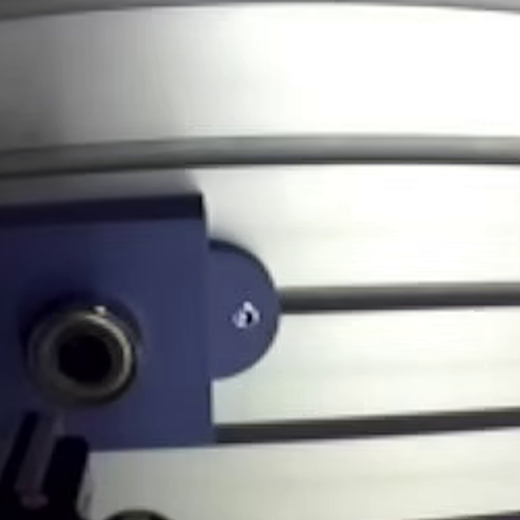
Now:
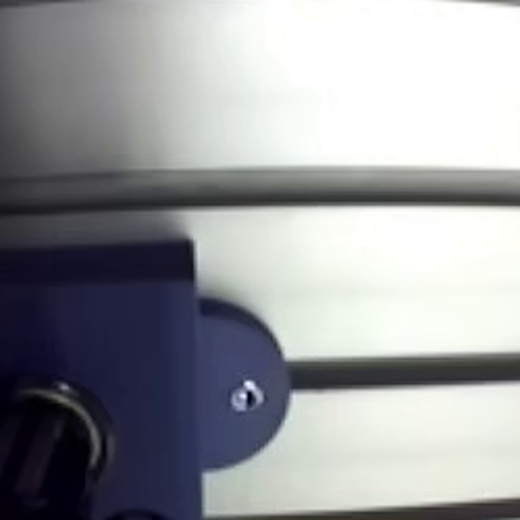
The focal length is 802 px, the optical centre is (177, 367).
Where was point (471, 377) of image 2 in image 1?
[428, 304]
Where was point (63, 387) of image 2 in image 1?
[102, 311]
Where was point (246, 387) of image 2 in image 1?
[245, 308]
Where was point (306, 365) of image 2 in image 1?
[293, 291]
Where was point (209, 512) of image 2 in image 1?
[217, 418]
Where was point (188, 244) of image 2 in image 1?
[198, 196]
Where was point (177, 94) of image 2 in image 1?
[191, 80]
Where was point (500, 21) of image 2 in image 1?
[438, 20]
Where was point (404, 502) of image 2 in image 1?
[378, 411]
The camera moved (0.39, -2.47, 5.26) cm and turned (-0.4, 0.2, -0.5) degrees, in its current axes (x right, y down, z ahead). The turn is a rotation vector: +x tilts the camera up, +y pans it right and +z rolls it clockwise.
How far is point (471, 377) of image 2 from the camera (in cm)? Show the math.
In image 1: (428, 304)
Lens distortion: too large to triangulate
Depth by eye ≈ 20.7 cm
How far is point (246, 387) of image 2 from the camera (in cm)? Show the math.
In image 1: (245, 308)
Lens distortion: small
With the camera's turn undone = (245, 308) rotated by (0.4, -0.2, 0.5) degrees = (243, 303)
Parallax in y = 303 - 387 = -84 px
Pixels from centre = 303 - 367 = -64 px
Depth = (focal length · move down - pixels from centre · move ahead) / parallax = (802 · (-2.47) - (-64) · 5.26) / (-84) = (-1980.94 - (-336.64)) / (-84) = -1644.3 / (-84) = 19.6 cm
